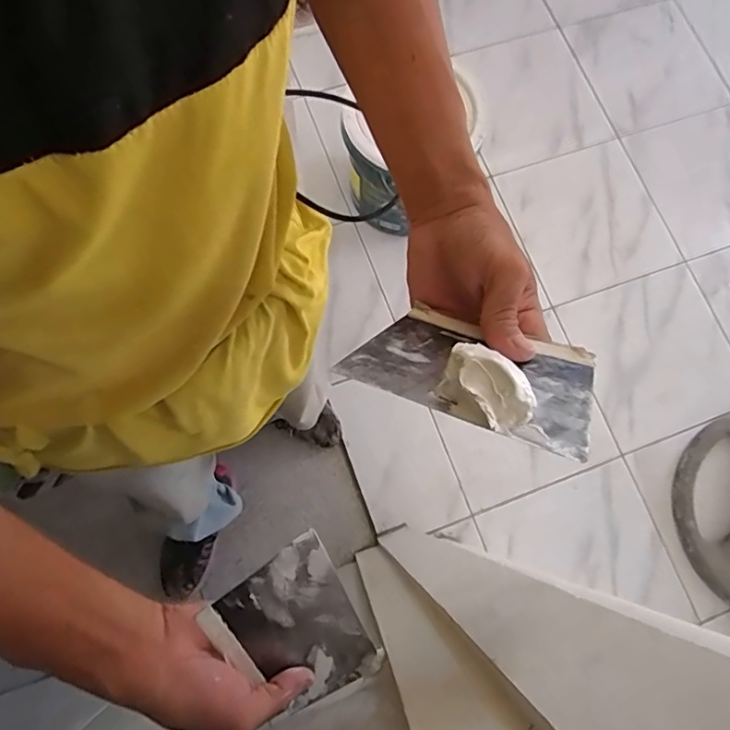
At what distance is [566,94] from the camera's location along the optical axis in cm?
157.5

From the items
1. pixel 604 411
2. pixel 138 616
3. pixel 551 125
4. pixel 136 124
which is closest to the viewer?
pixel 136 124

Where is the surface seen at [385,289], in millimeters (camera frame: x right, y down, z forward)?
(54, -197, 1420)

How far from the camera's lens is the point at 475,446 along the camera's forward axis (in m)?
1.337

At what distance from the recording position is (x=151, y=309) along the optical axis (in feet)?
1.020

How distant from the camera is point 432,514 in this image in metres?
1.269

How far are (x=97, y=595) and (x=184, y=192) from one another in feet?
0.854

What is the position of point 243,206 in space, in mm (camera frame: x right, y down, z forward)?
(-65, -85, 293)

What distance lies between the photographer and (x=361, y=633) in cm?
41.5

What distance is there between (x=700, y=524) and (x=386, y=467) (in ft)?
2.490

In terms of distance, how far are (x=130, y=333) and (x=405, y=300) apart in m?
1.123

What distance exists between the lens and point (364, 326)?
1.414 m

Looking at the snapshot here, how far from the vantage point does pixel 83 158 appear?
0.219 metres

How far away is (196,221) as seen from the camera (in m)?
0.281

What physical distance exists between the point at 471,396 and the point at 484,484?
3.531 feet

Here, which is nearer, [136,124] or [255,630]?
[136,124]

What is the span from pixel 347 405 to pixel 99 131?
1130 millimetres

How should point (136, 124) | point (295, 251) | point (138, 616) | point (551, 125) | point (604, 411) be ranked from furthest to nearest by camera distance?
point (551, 125)
point (604, 411)
point (295, 251)
point (138, 616)
point (136, 124)

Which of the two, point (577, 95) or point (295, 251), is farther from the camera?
point (577, 95)

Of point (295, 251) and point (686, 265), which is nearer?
point (295, 251)

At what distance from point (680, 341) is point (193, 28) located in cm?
152.2

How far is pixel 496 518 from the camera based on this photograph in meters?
1.272

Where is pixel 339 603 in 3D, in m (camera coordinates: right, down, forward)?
(-0.019, 0.174, 0.397)
